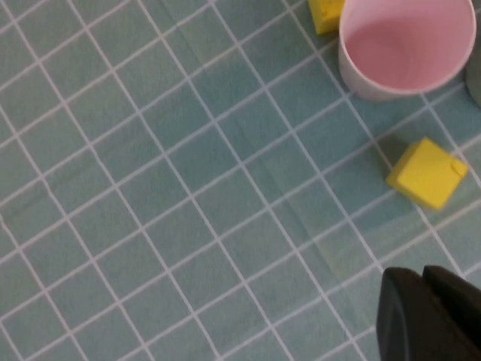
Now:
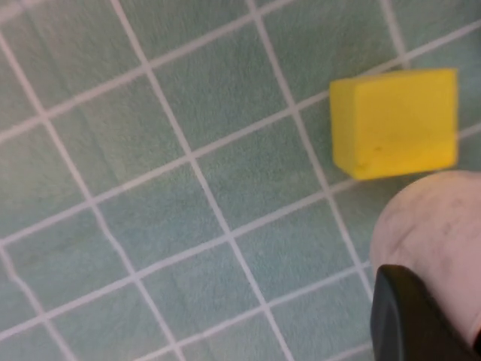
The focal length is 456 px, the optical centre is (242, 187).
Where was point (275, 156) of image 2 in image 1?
[292, 47]
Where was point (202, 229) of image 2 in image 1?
[255, 97]
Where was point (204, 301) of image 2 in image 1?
[261, 143]
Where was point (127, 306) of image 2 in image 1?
[216, 152]
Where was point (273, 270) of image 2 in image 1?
[300, 117]
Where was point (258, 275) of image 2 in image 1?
[291, 122]
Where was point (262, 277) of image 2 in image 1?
[294, 123]
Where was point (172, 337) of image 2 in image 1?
[244, 169]
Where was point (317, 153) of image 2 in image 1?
[316, 41]
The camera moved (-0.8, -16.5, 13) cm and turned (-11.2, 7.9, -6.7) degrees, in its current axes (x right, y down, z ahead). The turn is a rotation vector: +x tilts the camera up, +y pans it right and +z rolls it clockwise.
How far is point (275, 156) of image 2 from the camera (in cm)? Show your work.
Match in image 1: (292, 47)
Lens distortion: small
With the camera's turn undone = (292, 47) rotated by (11.2, -7.9, 6.7) degrees = (253, -53)
Parallax in y = -53 - 156 = -209 px
Pixels from centre = -53 - 187 = -240 px
Depth = (focal length · move down - pixels from centre · move ahead) / parallax = (456 · (-16.5) - (-240) · 13) / (-209) = (-7524 - (-3120)) / (-209) = -4404 / (-209) = 21.1 cm
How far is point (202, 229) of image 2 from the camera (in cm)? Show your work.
Match in image 1: (255, 97)
Lens distortion: small
With the camera's turn undone = (255, 97) rotated by (11.2, -7.9, 6.7) degrees = (207, -3)
Parallax in y = -3 - 229 = -232 px
Pixels from centre = -3 - 187 = -190 px
Depth = (focal length · move down - pixels from centre · move ahead) / parallax = (456 · (-16.5) - (-190) · 13) / (-232) = (-7524 - (-2470)) / (-232) = -5054 / (-232) = 21.8 cm
